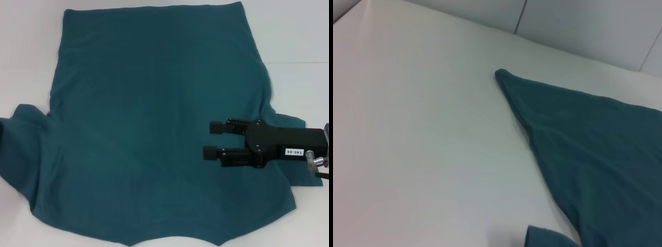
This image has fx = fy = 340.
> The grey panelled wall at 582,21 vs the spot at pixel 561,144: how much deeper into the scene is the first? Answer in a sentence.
The additional distance from the camera to the grey panelled wall at 582,21, beyond the spot at pixel 561,144, is 482 mm.
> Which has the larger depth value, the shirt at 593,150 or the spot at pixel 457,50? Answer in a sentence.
Of the shirt at 593,150 and the spot at pixel 457,50, the one farther from the camera is the spot at pixel 457,50.
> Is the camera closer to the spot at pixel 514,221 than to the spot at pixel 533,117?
yes
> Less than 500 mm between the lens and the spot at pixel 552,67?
no
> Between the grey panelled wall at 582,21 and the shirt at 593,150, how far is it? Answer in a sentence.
The 3D distance between the shirt at 593,150 and the grey panelled wall at 582,21 comes to 570 mm.
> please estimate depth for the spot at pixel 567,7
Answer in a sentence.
Relative to the camera, the spot at pixel 567,7 sits at a depth of 913 mm.
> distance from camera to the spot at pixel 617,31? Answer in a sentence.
The spot at pixel 617,31 appears at a camera distance of 962 mm.
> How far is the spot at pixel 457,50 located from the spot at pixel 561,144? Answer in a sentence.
The real-world distance between the spot at pixel 457,50 and the spot at pixel 561,144 is approximately 320 mm.
